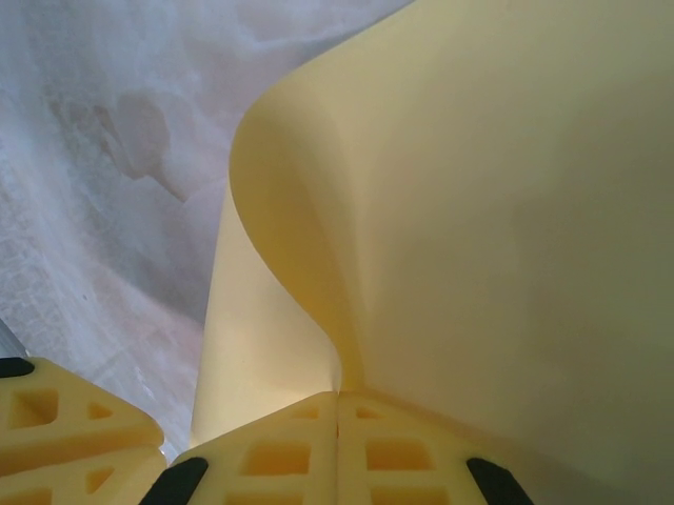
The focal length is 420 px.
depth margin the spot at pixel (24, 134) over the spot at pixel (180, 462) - 11 cm
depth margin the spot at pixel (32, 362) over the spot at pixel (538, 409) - 5 cm
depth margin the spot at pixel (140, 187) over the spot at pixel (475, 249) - 6 cm
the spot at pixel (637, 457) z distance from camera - 6 cm
